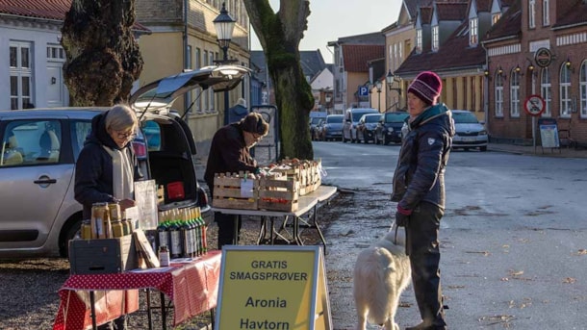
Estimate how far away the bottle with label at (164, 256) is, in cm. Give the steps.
Edge pixels: (163, 245), (165, 266)
True span ≈ 13.8 cm
Span in the image = √((165 - 163)² + (266 - 245)²) = 21 px
Focal length ≈ 1170 px
Distance = focal length · true span / span in the image = 1170 · 13.8 / 21 = 768.9 cm
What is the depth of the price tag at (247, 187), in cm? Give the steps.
Edge pixels: (246, 178), (246, 197)
True span ≈ 18.1 cm
Span in the image = 197 - 178 = 19 px
Distance = focal length · true span / span in the image = 1170 · 18.1 / 19 = 1114.6 cm
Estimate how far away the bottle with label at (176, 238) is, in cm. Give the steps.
Edge pixels: (175, 222), (175, 258)
True span ≈ 24.2 cm
Span in the image = 258 - 222 = 36 px
Distance = focal length · true span / span in the image = 1170 · 24.2 / 36 = 786.5 cm
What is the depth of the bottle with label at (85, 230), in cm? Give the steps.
Edge pixels: (85, 219), (86, 239)
True span ≈ 12.4 cm
Span in the image = √((86 - 85)² + (239 - 219)²) = 20 px
Distance = focal length · true span / span in the image = 1170 · 12.4 / 20 = 725.4 cm
